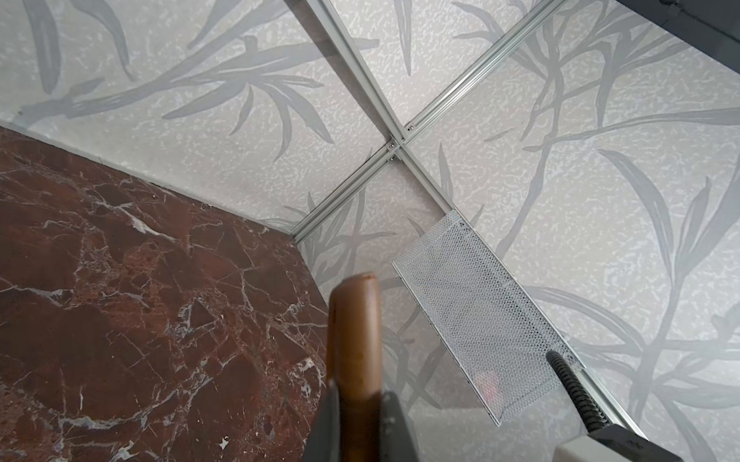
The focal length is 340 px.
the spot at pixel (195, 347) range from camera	16.6 in
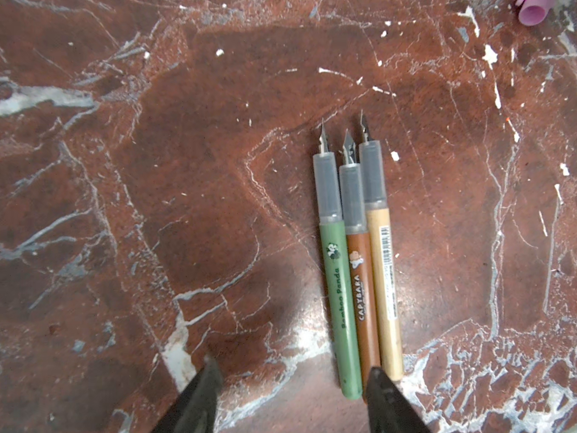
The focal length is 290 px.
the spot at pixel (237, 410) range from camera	5.2 in
